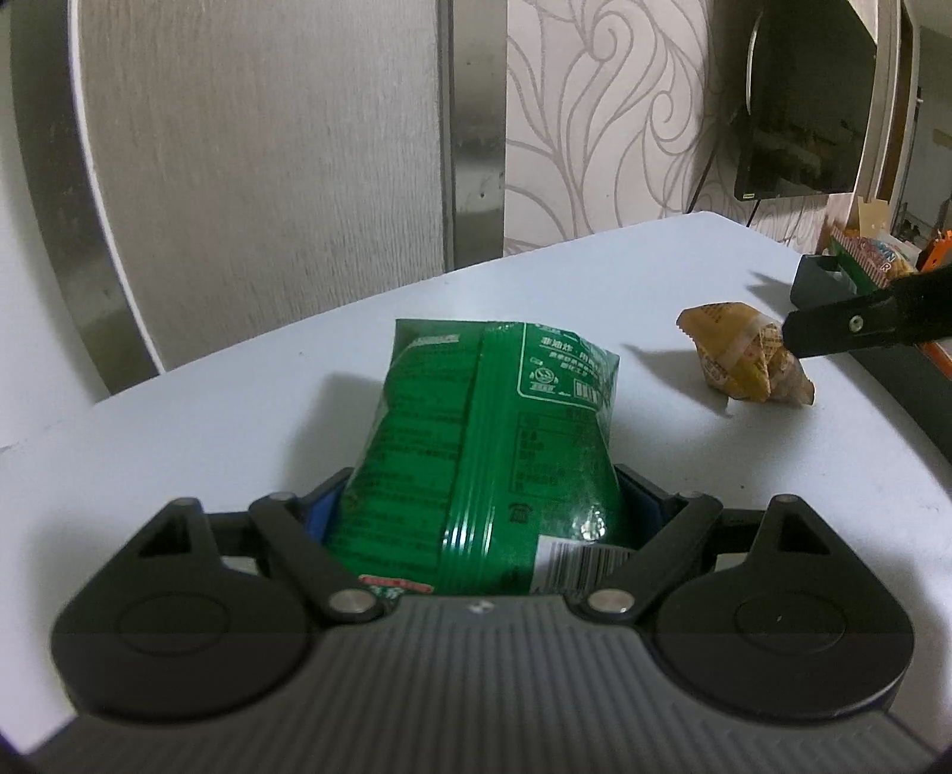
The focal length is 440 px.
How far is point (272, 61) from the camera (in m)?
0.227
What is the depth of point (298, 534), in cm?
7.8
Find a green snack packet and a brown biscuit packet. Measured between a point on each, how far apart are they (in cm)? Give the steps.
Green snack packet: at (484, 484), depth ≈ 10.1 cm
Brown biscuit packet: at (745, 358), depth ≈ 19.3 cm
Gap across the image ≈ 13.4 cm
Depth gap = 19.3 - 10.1 = 9.2 cm
Distance = √(gap across the image² + depth gap²) = √(13.4² + 9.2²) = 16.3 cm
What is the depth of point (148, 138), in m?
0.206
